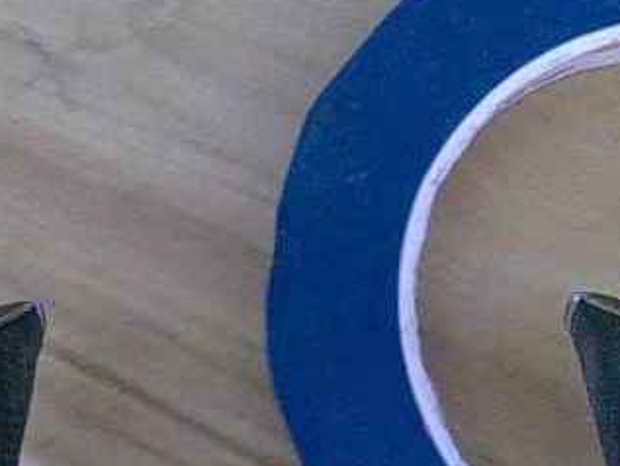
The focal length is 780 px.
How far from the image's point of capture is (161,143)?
129mm

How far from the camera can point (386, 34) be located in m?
0.12

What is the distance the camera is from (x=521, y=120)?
5.09 inches

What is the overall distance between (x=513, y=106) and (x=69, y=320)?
0.08 meters

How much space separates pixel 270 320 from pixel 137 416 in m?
0.03

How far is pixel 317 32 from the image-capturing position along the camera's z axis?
0.13 m

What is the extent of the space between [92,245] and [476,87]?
65mm

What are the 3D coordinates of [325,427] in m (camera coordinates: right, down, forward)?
(0.002, 0.027, 0.107)

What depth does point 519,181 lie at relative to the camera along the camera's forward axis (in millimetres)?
129

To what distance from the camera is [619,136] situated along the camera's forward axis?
130 millimetres

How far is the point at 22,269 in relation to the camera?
124 mm

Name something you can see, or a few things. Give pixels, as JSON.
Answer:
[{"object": "tape", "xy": [554, 388]}]

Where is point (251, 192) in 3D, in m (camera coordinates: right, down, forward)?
(-0.010, -0.007, 0.128)

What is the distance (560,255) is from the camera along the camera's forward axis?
0.13 meters

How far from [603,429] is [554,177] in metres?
0.05
